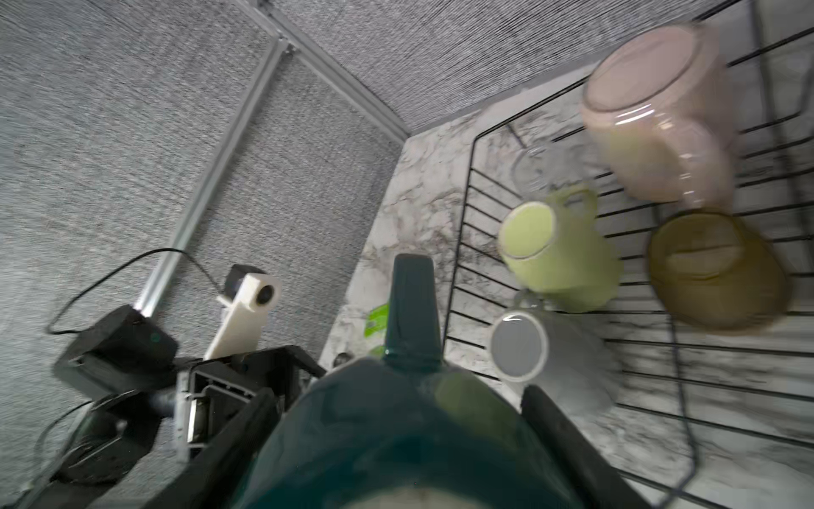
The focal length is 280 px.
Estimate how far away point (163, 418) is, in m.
0.288
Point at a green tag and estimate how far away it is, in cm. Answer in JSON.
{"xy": [377, 317], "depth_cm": 58.6}
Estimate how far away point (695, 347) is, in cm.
23.8
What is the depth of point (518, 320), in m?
0.232
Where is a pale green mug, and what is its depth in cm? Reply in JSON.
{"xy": [558, 255], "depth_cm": 23.7}
